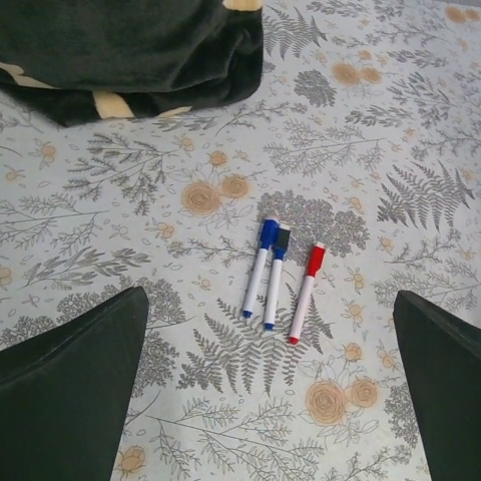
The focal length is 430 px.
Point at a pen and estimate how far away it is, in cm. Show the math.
Position in the image: (317, 256)
Opposite edges: (291, 342), (321, 243)
Apparent size = sqrt((321 - 291)^2 + (342 - 243)^2) = 103 px
True size ≈ 10.8 cm
Distance from the camera = focal length * true size / apparent size = 430 * 10.8 / 103 = 45.1 cm
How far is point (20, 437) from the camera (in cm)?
7.6
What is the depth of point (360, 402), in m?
0.41
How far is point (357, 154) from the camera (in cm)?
53.6
